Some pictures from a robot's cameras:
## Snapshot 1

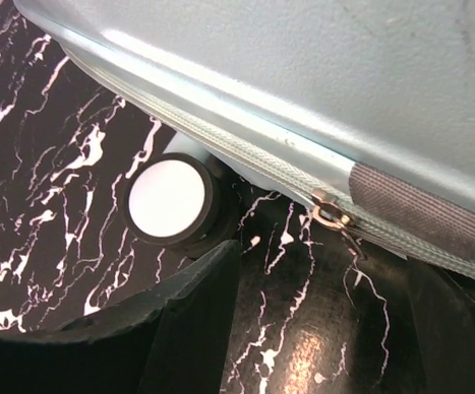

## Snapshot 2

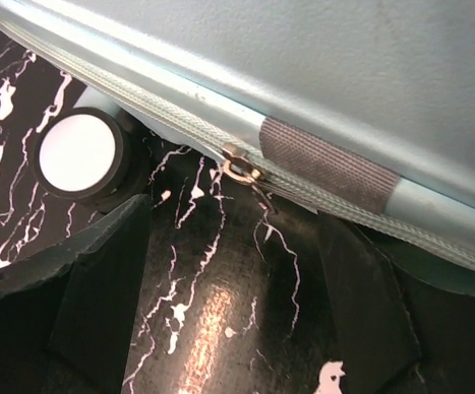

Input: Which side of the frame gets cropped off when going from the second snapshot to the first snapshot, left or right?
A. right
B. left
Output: A
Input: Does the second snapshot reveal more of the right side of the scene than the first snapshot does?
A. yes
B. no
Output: A
